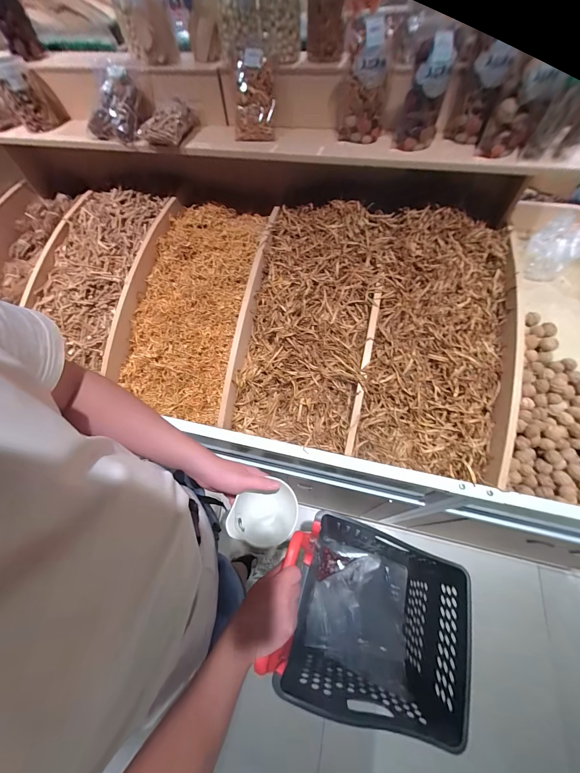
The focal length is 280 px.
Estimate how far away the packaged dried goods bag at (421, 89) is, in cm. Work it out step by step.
Edge pixels: (442, 29), (409, 151)
True size ≈ 24.6 cm
Apparent size = sqrt((442 - 409)^2 + (151 - 29)^2) = 126 px
Depth = focal length * true size / apparent size = 280 * 24.6 / 126 = 54.7 cm
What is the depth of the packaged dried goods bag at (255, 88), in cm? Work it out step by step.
Edge pixels: (254, 47), (255, 141)
True size ≈ 20.2 cm
Apparent size = sqrt((255 - 254)^2 + (141 - 47)^2) = 94 px
Depth = focal length * true size / apparent size = 280 * 20.2 / 94 = 60.2 cm
